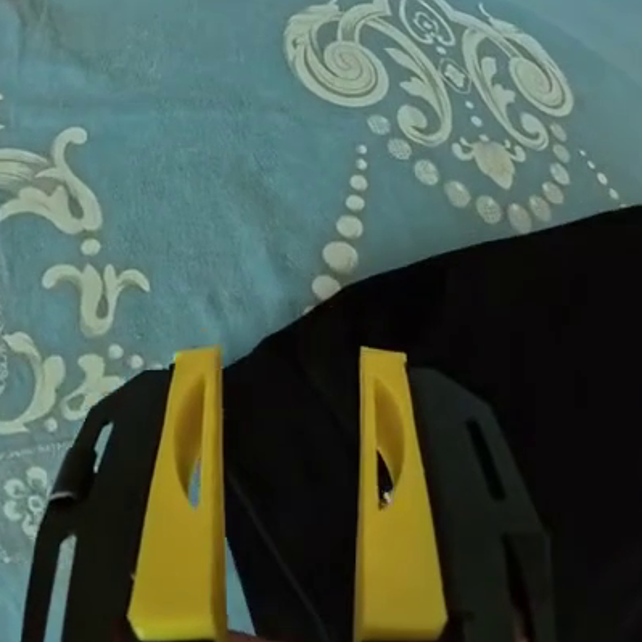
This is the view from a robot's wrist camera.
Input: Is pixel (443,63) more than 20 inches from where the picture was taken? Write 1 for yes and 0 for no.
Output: 0
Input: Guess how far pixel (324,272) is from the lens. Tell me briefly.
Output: Approximately 8.6 inches.
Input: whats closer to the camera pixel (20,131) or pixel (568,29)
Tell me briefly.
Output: Should be pixel (20,131).
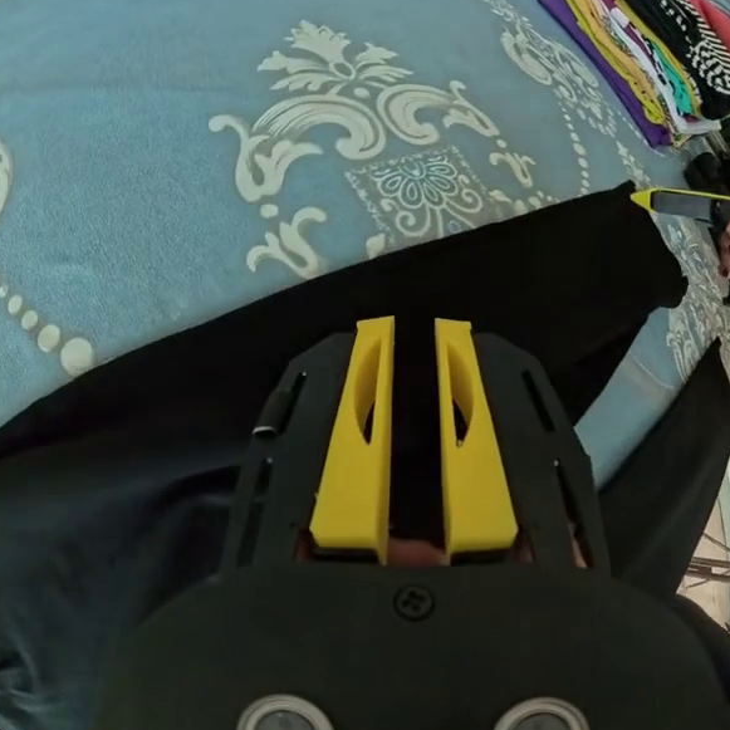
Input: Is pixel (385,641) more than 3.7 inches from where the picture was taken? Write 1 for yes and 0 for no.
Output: 0
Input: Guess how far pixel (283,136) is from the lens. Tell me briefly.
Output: Approximately 7.0 inches.
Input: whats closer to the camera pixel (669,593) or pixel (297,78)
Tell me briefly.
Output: Should be pixel (297,78).
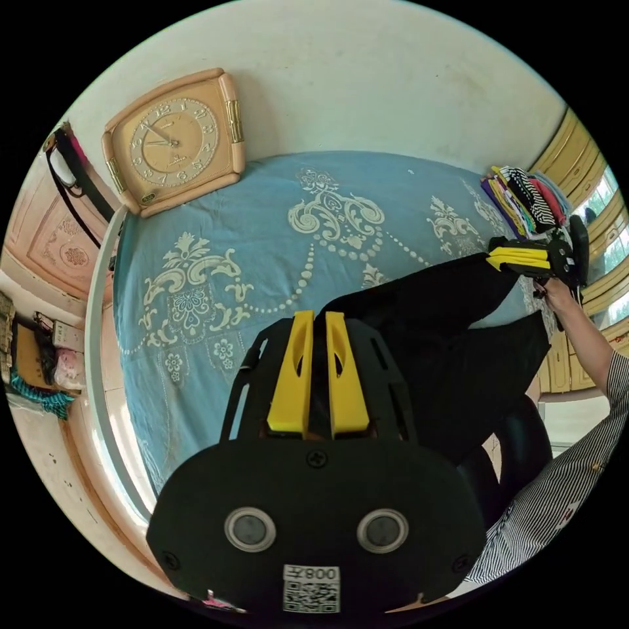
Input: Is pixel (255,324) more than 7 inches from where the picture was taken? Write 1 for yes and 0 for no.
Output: 1
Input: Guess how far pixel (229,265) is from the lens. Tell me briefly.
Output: Approximately 11.9 inches.
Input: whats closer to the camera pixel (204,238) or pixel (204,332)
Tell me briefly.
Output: Should be pixel (204,332).
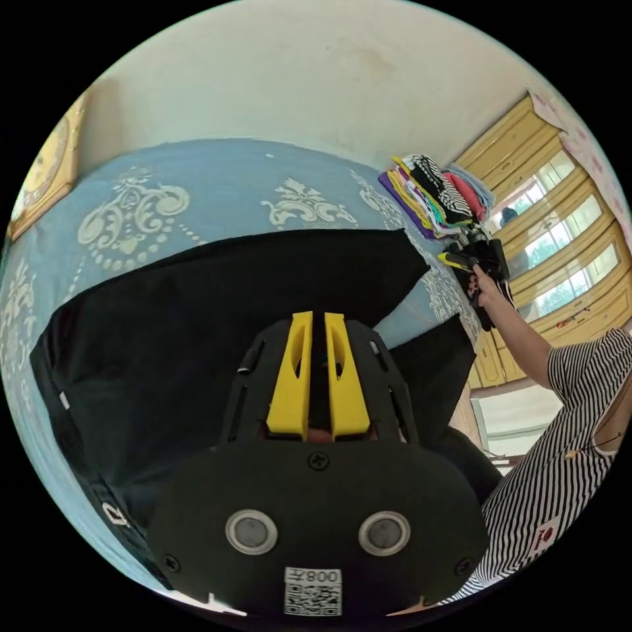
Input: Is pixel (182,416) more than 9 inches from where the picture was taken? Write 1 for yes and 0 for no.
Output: 0
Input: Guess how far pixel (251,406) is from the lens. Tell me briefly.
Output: Approximately 2.6 inches.
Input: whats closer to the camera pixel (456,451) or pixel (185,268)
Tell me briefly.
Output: Should be pixel (185,268).
